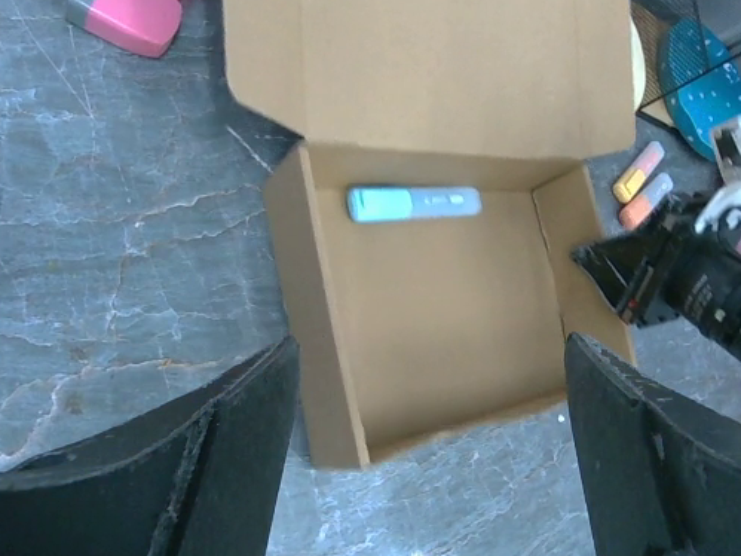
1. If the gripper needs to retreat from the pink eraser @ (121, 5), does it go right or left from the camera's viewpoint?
right
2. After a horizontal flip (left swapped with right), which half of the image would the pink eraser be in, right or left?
right
